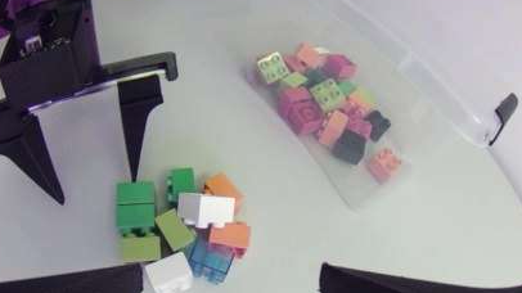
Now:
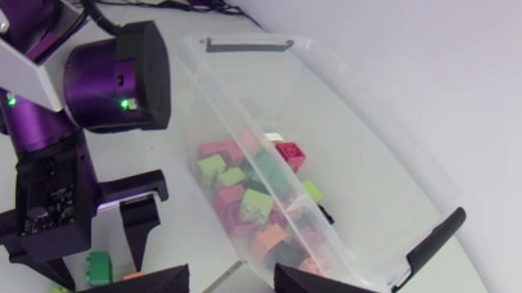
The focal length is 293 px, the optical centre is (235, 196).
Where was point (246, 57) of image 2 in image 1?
out of view
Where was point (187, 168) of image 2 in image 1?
[243, 82]
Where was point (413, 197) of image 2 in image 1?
[465, 93]
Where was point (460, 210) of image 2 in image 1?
[513, 94]
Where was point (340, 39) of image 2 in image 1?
out of view
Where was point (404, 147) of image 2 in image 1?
[452, 49]
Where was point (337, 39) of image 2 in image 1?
out of view
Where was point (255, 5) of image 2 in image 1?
out of view
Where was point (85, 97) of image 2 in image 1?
out of view
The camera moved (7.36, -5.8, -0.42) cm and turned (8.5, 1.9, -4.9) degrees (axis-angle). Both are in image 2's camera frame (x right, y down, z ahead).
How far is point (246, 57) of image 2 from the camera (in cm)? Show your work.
Match in image 1: out of view, so can't triangulate
Depth by eye: about 31.6 cm
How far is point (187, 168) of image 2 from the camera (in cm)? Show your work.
Match in image 1: (243, 82)
Lens distortion: too large to triangulate
Depth by eye: about 38.9 cm
